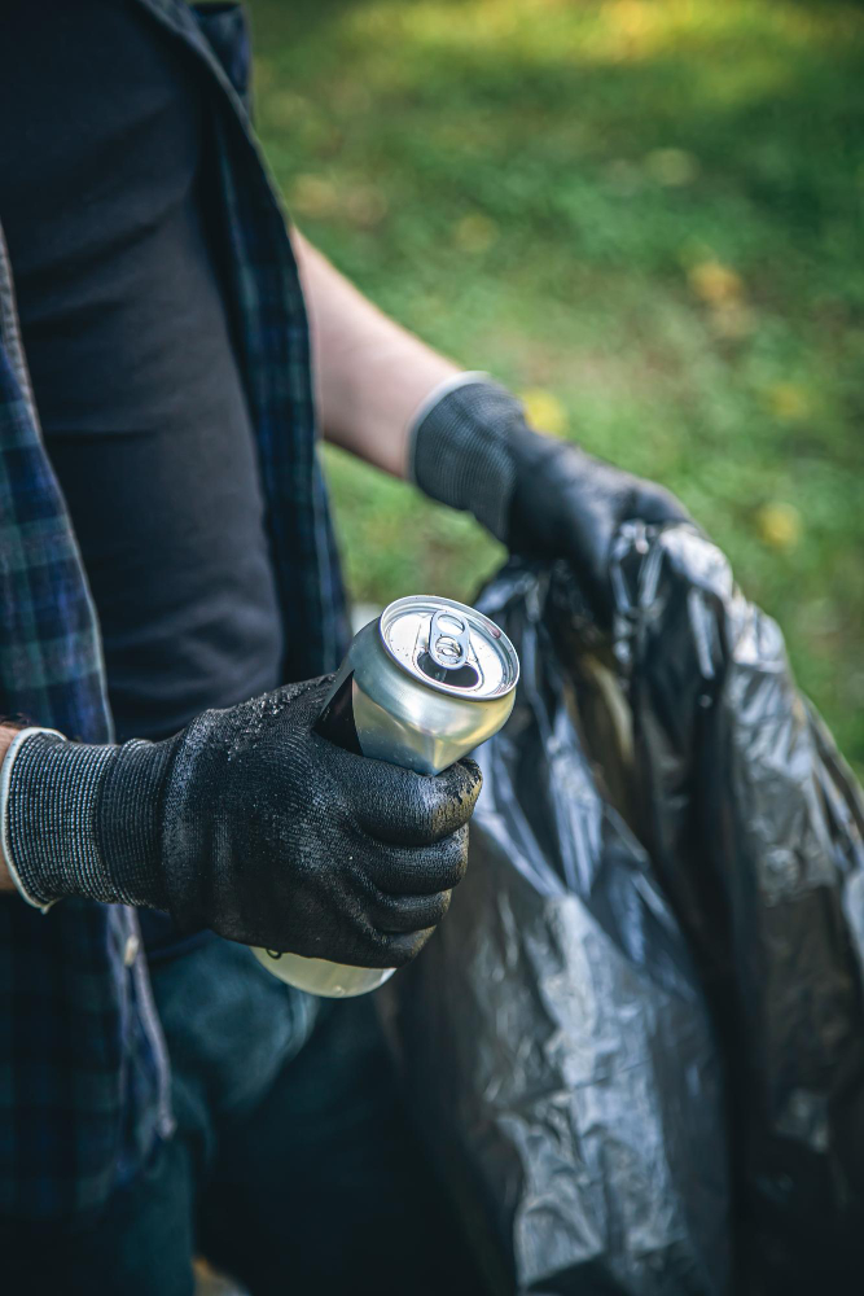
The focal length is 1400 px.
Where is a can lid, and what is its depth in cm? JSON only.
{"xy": [450, 647], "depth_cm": 46.6}
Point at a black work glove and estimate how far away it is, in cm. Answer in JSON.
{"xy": [533, 484], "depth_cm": 67.8}
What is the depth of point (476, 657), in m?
0.469
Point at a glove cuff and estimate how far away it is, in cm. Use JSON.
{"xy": [469, 451], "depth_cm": 70.7}
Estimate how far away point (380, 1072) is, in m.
0.713
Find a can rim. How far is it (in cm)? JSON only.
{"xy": [473, 624], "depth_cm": 48.1}
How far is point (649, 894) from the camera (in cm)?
63.0
